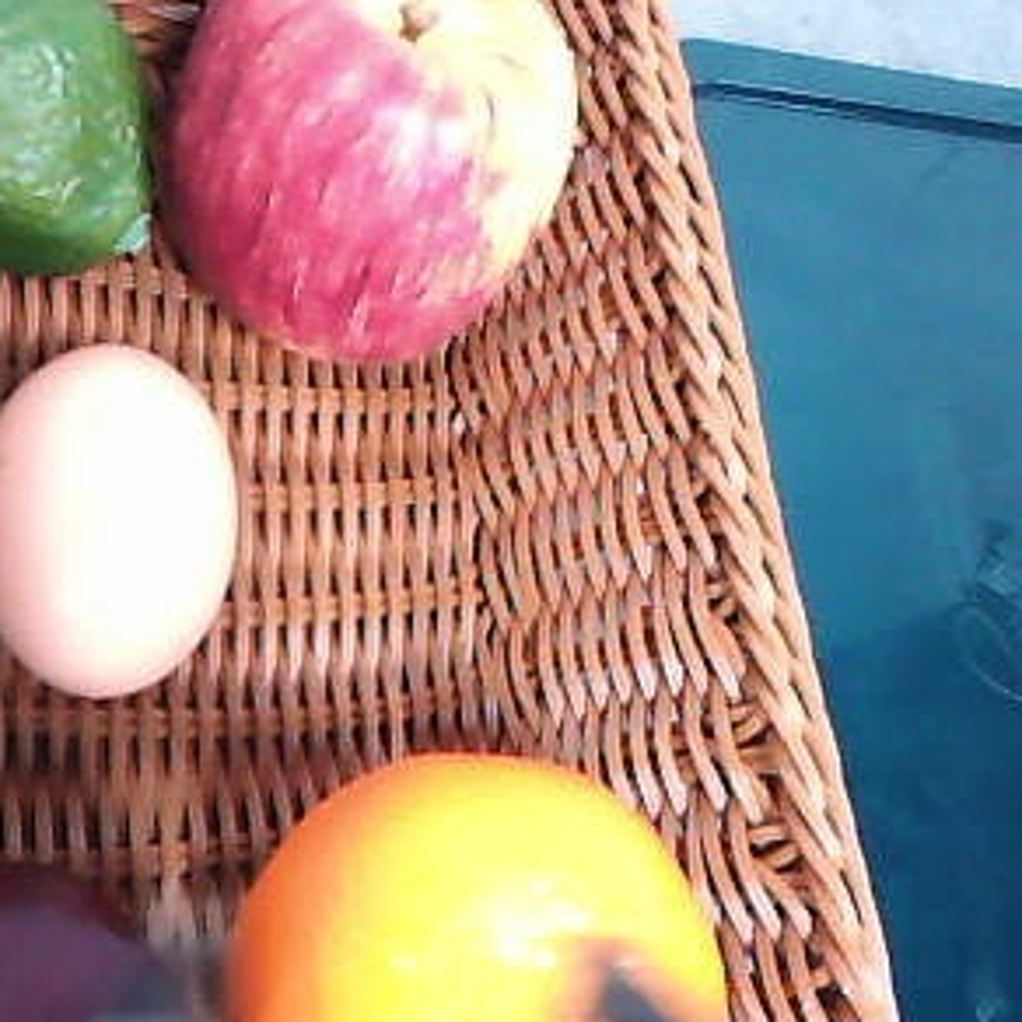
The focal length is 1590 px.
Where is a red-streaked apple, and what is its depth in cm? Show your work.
Location: (372, 131)
Opposite edges: (190, 53), (537, 227)
Size in pixels = √((537 − 190)² + (227 − 53)²) = 388 px
Physical size ≈ 6.6 cm
Distance = focal length × physical size / size in pixels = 1590 × 6.6 / 388 = 27.0 cm
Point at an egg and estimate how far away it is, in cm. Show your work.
Location: (106, 477)
Opposite edges: (103, 348), (103, 698)
Size in pixels = 698 − 348 = 350 px
Physical size ≈ 5.7 cm
Distance = focal length × physical size / size in pixels = 1590 × 5.7 / 350 = 25.9 cm
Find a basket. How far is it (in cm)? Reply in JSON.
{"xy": [512, 540], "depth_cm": 31.4}
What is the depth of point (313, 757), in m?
0.294
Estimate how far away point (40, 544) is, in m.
0.248
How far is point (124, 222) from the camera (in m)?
0.279
